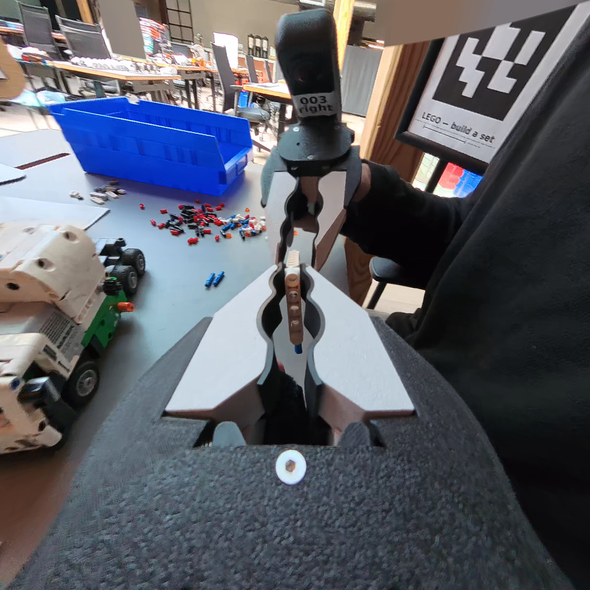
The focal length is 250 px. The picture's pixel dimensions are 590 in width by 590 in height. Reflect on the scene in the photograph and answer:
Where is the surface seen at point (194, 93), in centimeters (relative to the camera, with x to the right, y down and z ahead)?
(-159.9, -320.5, 393.2)

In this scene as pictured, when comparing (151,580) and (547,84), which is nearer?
(151,580)

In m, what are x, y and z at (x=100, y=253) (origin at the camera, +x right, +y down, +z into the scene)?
(-0.203, -0.043, 0.258)

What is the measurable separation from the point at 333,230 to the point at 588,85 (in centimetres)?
20.8

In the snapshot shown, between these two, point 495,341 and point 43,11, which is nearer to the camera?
point 495,341

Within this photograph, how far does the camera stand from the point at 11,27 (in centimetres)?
333.9

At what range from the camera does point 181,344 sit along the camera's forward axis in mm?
83

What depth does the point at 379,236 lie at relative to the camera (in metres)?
0.360

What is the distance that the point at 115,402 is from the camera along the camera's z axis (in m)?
0.184

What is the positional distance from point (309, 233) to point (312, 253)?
0.215 metres

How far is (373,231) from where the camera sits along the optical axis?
0.355 m

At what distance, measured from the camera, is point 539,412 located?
161mm

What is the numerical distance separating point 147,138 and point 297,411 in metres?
0.481

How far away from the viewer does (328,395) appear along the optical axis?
0.069m

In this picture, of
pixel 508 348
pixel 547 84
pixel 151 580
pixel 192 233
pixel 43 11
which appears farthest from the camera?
pixel 43 11

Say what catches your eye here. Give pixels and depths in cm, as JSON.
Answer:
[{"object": "blue bin", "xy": [153, 143], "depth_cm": 41.7}, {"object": "grey table", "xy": [178, 287], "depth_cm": 28.2}, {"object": "small blue pin", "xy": [298, 349], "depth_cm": 14.4}, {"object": "long white beam", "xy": [293, 306], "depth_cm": 12.7}]

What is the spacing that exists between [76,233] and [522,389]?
1.096 ft

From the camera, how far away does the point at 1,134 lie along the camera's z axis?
2.548 metres
